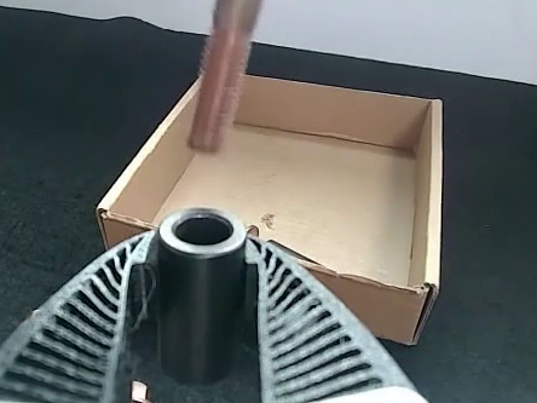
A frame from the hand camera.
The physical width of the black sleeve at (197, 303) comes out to 0.019 m.
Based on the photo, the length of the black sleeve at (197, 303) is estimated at 0.041 m.
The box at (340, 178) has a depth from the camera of 0.344 m.
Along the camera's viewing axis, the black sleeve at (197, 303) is 0.118 m out.
